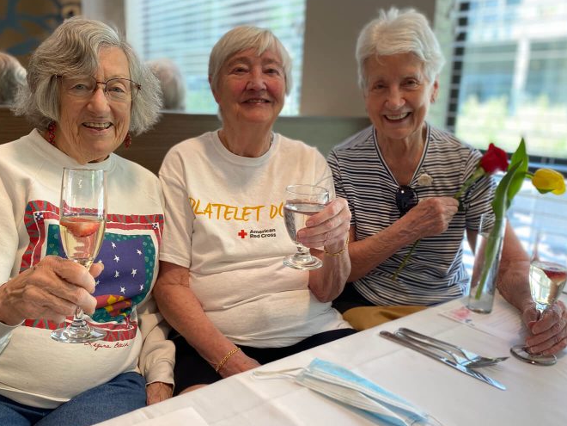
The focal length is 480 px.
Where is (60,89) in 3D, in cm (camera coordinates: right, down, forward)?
(-54, -30, 114)

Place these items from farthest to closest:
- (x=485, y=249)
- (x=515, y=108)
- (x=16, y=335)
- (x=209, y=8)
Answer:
(x=209, y=8)
(x=515, y=108)
(x=485, y=249)
(x=16, y=335)

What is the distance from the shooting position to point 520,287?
1372 mm

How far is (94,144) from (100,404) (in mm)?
613

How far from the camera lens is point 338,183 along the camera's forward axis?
1.70m

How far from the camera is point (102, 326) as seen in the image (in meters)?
1.18

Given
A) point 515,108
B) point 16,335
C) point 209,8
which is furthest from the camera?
point 209,8

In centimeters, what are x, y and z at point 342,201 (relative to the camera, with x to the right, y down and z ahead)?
(14, -3, 112)

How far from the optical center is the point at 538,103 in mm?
2619

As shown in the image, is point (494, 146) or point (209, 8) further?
point (209, 8)

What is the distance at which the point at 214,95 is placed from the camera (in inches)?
61.1

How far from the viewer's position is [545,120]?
2.60 meters

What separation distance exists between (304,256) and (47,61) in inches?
30.0

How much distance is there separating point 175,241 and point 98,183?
0.57 m

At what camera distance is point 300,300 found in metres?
1.43

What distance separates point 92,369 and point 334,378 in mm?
599

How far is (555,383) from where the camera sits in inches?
38.7

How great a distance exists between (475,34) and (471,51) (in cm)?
9

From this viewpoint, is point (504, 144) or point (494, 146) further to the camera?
point (504, 144)

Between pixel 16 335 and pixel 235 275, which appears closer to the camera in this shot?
pixel 16 335

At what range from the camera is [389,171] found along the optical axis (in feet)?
5.59

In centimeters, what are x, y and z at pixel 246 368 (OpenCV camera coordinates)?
(-10, 41, 126)

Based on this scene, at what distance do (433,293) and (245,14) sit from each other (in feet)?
10.2
